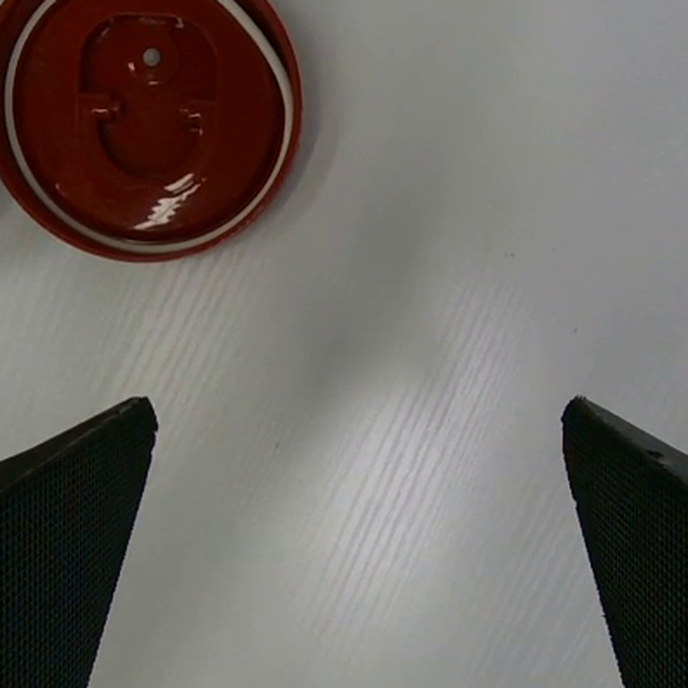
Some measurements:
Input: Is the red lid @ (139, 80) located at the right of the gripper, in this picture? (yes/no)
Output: no
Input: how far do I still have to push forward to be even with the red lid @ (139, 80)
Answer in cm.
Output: ~15.0 centimetres
